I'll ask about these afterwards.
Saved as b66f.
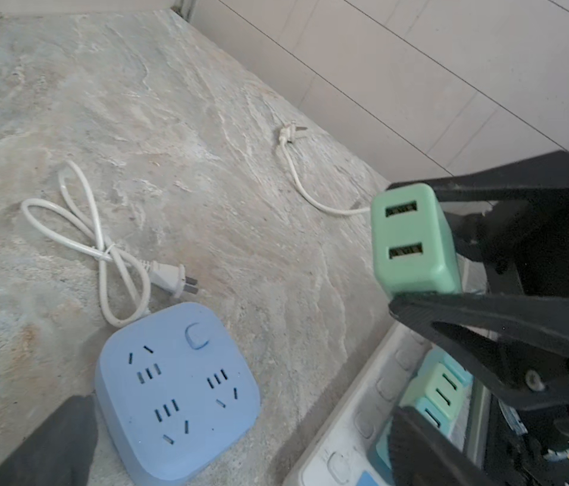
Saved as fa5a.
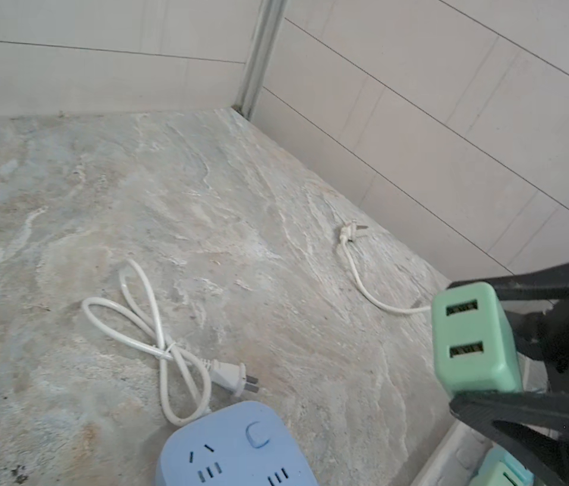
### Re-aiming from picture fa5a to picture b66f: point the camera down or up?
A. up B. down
B

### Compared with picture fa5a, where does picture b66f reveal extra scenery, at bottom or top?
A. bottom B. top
A

